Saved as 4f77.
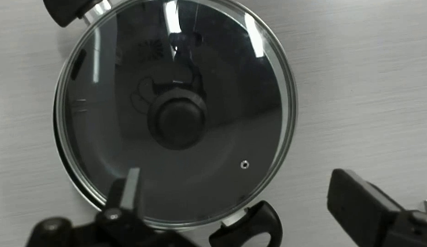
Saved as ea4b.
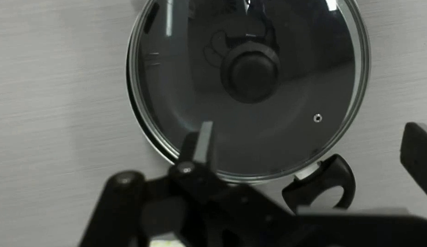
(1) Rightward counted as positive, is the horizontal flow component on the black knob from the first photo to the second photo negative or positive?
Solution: positive
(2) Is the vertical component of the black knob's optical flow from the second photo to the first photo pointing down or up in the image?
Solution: down
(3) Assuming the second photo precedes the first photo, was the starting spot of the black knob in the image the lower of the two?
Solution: no
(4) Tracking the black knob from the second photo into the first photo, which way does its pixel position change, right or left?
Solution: left
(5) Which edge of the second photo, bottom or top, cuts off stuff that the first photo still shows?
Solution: top
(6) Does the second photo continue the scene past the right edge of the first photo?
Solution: no
